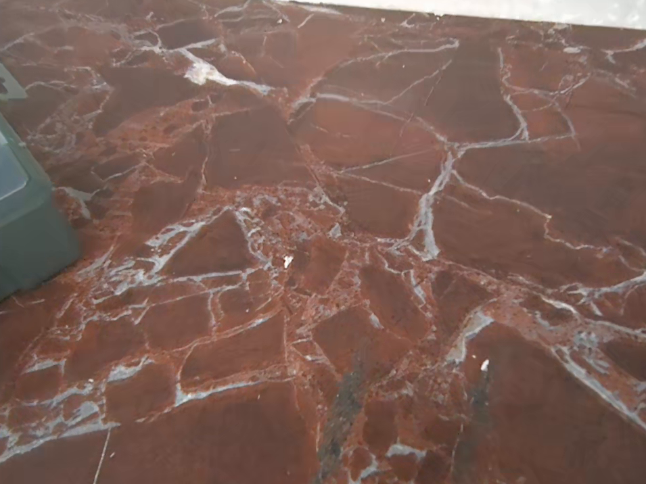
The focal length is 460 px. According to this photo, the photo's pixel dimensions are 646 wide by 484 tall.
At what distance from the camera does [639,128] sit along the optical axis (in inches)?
10.91

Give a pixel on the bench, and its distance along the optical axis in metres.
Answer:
(564,176), 0.255 metres

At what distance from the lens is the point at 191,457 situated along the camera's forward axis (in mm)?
176

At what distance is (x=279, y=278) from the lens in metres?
0.223

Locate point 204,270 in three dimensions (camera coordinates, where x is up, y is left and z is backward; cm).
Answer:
(-1.3, 5.7, -22.8)

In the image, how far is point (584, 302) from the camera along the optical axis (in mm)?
207

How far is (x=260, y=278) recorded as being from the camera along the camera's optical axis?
223mm

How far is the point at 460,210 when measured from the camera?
0.244 meters

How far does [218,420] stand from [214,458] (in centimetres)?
1.3

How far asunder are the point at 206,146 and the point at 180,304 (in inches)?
4.08

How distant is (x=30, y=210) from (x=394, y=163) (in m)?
0.179

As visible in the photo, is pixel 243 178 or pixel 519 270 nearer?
pixel 519 270

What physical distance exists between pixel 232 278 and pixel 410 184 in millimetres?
109

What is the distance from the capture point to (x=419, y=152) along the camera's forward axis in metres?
0.272

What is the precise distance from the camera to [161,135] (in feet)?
0.949

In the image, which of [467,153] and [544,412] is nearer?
[544,412]

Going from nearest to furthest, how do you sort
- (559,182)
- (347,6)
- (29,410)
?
(29,410) < (559,182) < (347,6)

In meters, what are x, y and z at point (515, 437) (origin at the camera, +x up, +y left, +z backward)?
(-0.072, -0.076, -0.174)
